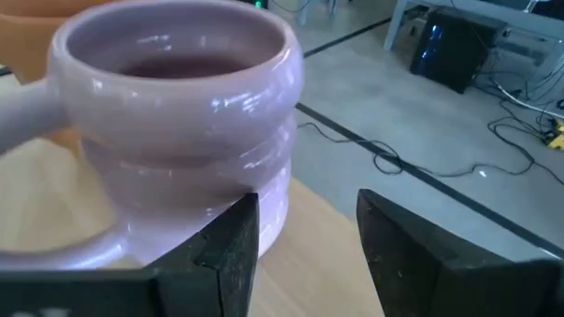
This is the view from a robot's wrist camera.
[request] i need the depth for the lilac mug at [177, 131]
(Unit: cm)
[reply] approx. 8.0 centimetres
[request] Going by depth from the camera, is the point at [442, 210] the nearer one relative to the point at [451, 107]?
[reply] yes
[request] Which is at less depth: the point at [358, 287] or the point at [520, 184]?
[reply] the point at [358, 287]
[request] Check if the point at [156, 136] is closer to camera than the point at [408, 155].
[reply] yes
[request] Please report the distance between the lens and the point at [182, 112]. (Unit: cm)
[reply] approx. 7.8 centimetres
